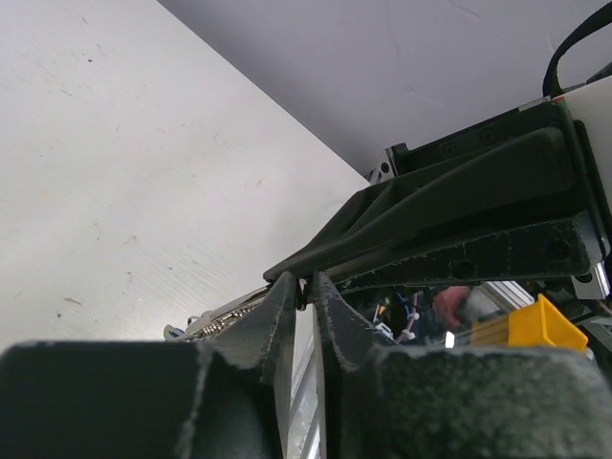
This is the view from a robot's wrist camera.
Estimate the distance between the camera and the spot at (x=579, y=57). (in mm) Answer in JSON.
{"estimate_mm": 537}
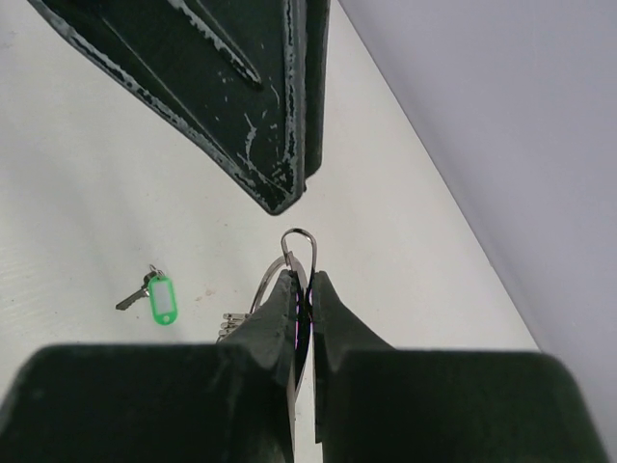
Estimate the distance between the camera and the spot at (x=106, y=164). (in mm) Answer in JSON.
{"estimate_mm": 382}
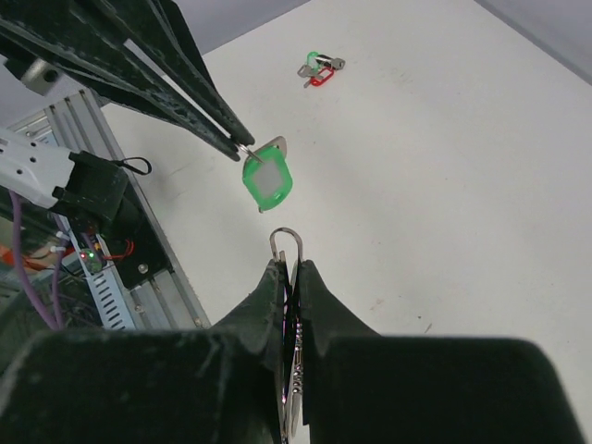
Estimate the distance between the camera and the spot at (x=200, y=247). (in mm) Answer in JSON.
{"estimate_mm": 520}
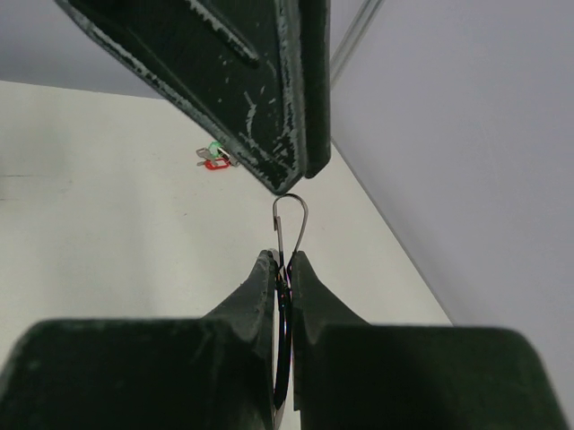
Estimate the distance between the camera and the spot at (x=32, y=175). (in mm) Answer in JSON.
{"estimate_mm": 472}
